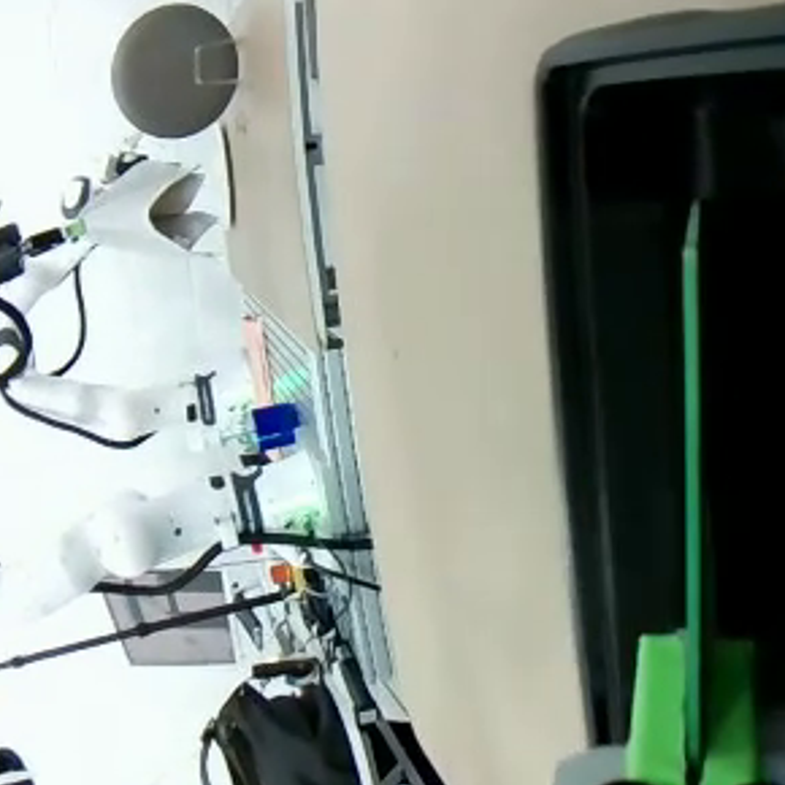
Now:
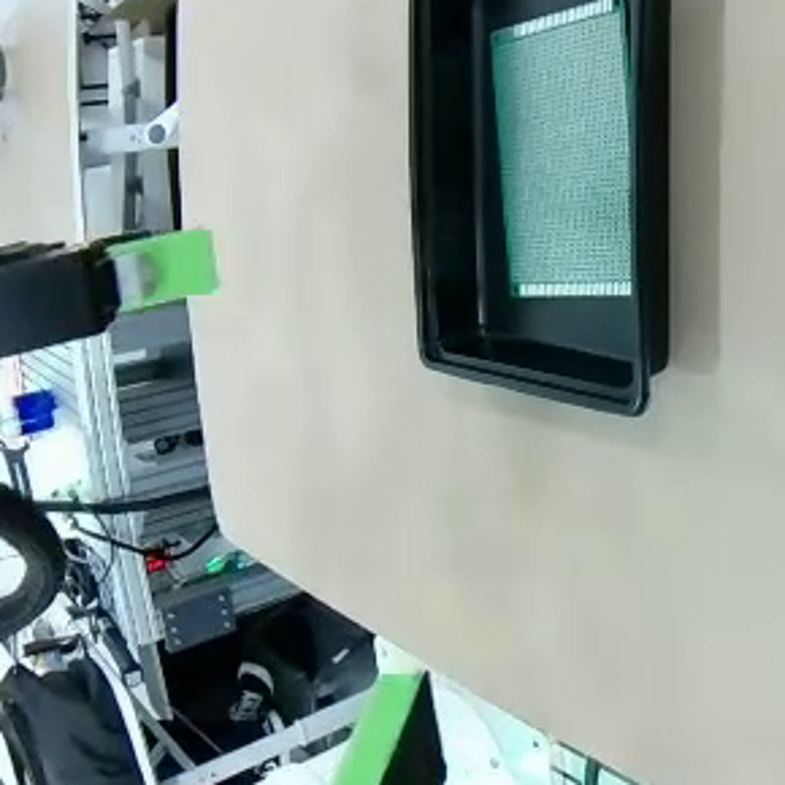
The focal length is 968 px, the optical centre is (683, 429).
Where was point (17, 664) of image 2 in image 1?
[245, 684]
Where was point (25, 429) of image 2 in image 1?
[265, 445]
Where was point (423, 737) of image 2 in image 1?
on the gripper
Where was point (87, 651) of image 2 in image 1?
[322, 677]
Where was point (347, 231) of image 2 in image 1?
[514, 488]
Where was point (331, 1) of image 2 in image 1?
[468, 87]
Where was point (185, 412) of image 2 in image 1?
hidden
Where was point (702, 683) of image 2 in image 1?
out of view
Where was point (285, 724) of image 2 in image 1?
hidden
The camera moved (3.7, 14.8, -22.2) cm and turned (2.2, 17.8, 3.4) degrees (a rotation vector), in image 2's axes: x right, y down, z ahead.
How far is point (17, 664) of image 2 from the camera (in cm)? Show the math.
Same point in image 1: (245, 684)
Lens distortion: too large to triangulate
Estimated depth ≈ 152.7 cm
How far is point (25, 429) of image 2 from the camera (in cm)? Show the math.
Same point in image 1: (265, 445)
Lens distortion: too large to triangulate
Estimated depth ≈ 156.1 cm
